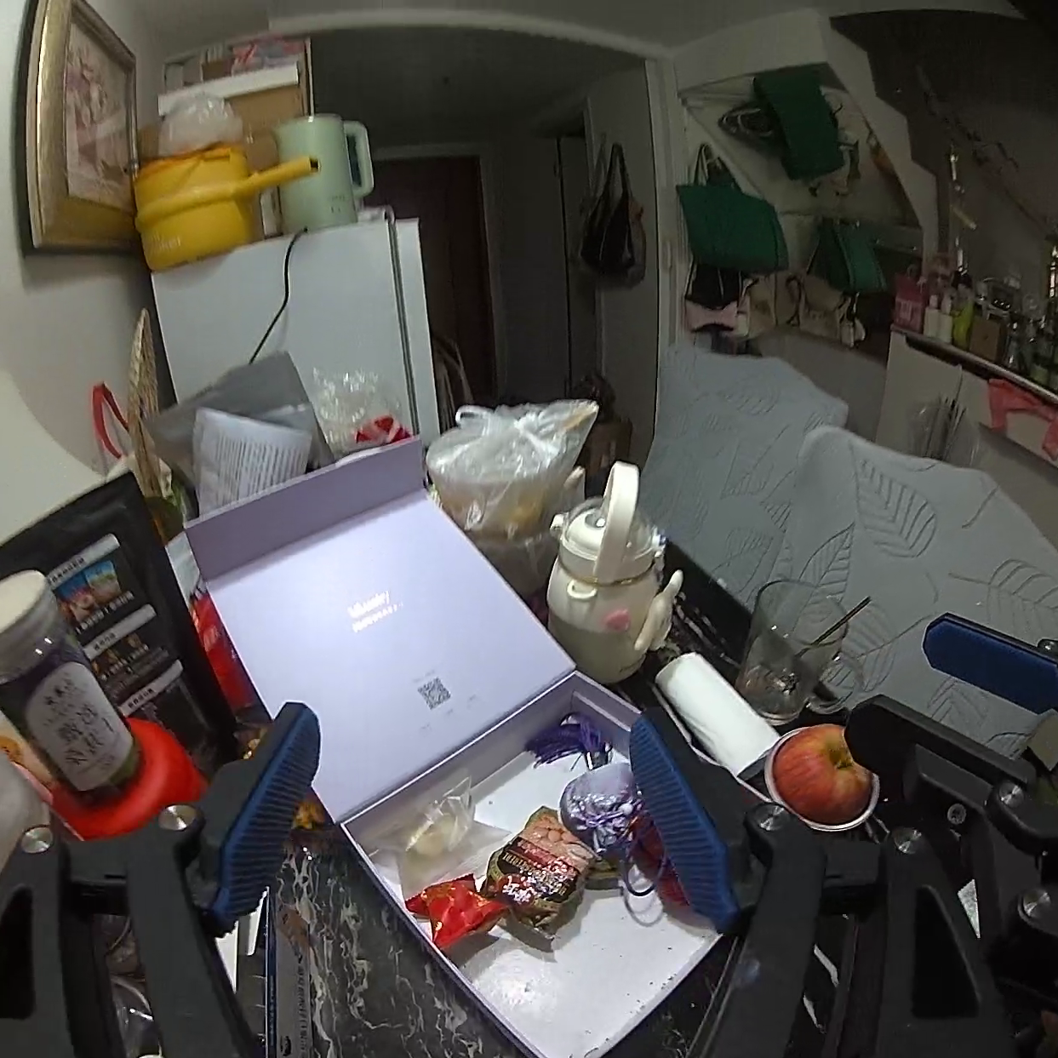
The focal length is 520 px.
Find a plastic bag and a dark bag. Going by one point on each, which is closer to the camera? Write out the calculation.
Plastic bag: at (502, 466), depth ≈ 48.6 cm
Dark bag: at (615, 240), depth ≈ 182.6 cm
Compare the depths: 48.6 < 182.6
Closer: plastic bag
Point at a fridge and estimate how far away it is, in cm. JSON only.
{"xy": [355, 321], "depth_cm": 88.9}
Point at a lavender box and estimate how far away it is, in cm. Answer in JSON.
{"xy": [355, 605], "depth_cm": 41.2}
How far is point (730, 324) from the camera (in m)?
1.61
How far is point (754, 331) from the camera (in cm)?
176.9
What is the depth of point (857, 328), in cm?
177.7
